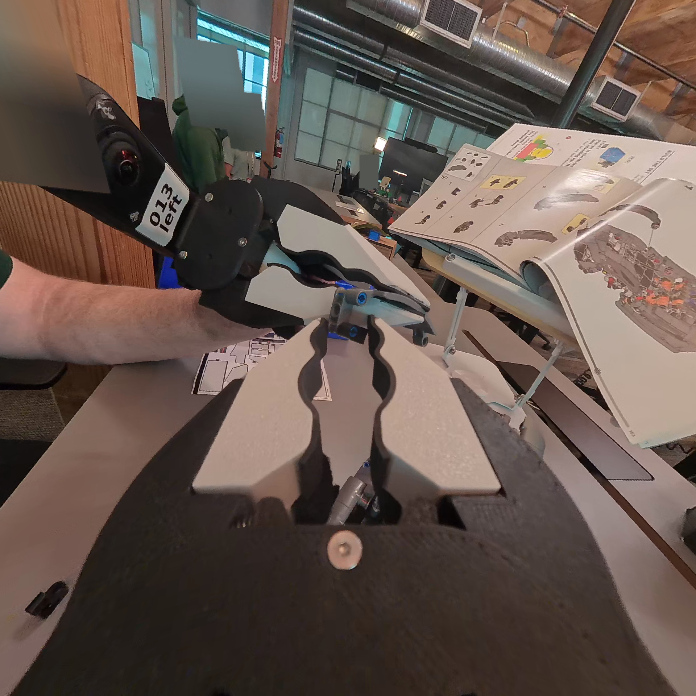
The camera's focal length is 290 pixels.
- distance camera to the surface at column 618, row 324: 278 millimeters
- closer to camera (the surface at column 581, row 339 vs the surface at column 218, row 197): the surface at column 218, row 197
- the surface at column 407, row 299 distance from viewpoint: 149 millimeters
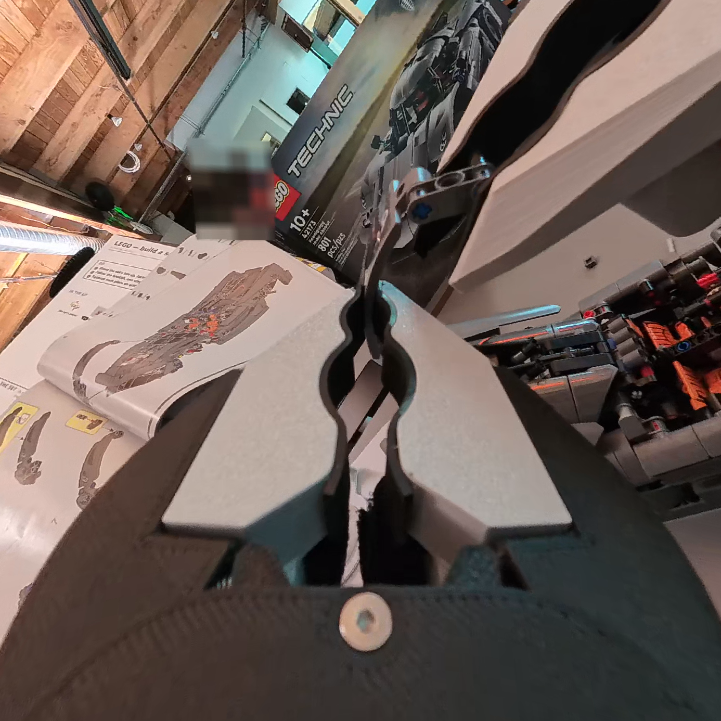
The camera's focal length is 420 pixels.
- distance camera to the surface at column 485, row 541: 64 millimeters
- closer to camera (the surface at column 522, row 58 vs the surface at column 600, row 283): the surface at column 522, row 58
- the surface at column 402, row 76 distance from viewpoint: 468 millimeters
